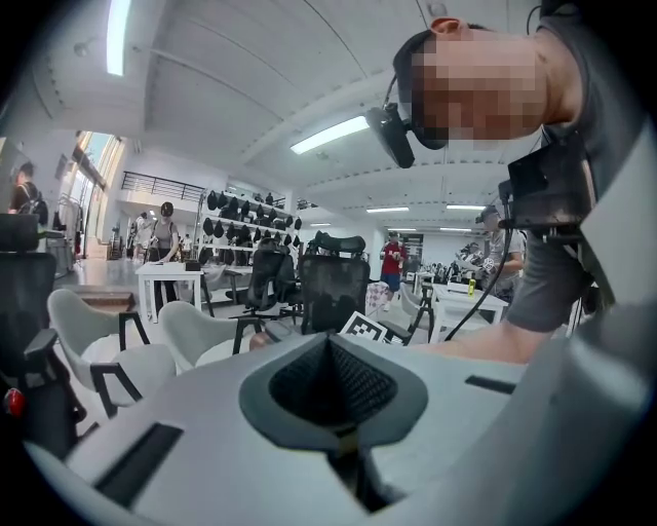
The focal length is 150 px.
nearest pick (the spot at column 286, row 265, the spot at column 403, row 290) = The spot at column 403, row 290
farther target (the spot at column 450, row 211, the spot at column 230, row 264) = The spot at column 450, row 211
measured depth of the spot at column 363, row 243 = 1.05 meters
